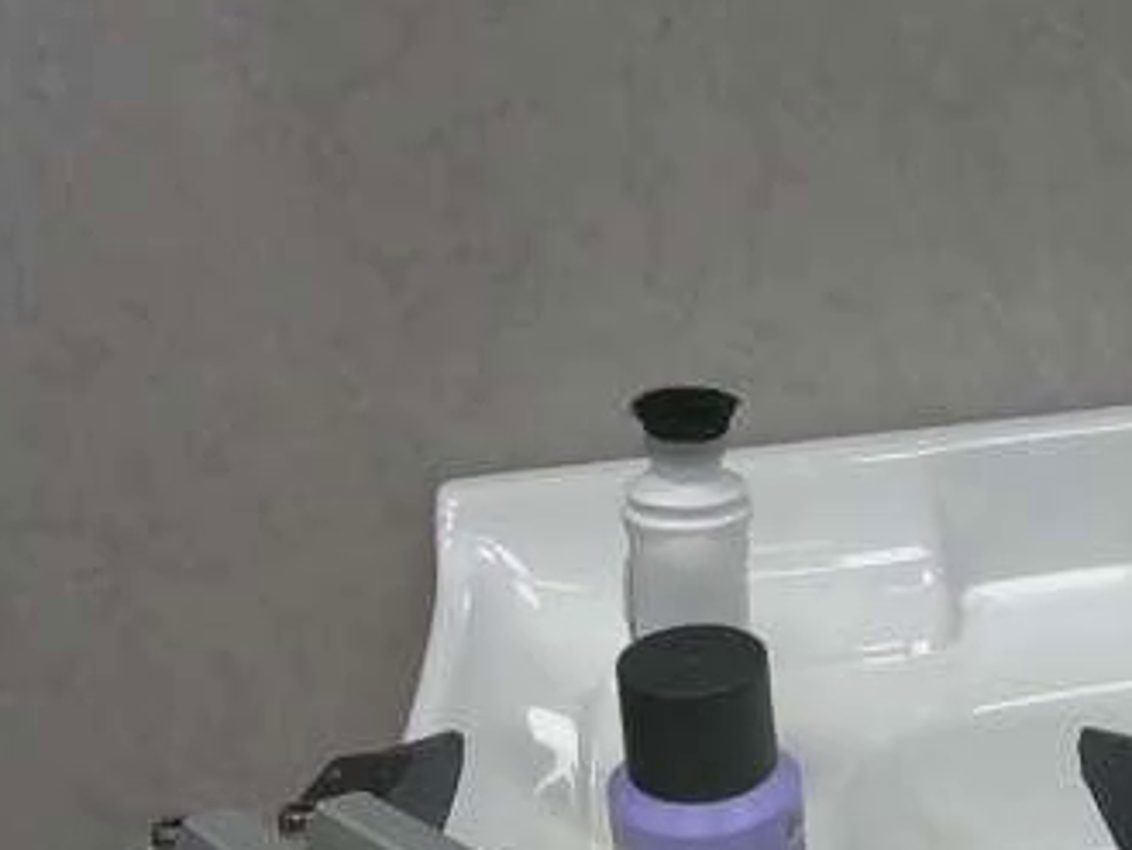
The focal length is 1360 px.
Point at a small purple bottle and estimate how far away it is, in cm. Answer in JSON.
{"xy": [703, 793], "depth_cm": 29.5}
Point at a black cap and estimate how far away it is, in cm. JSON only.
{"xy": [693, 679], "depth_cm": 29.9}
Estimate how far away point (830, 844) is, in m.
0.44
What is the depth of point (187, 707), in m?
0.62
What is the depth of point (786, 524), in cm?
58.4
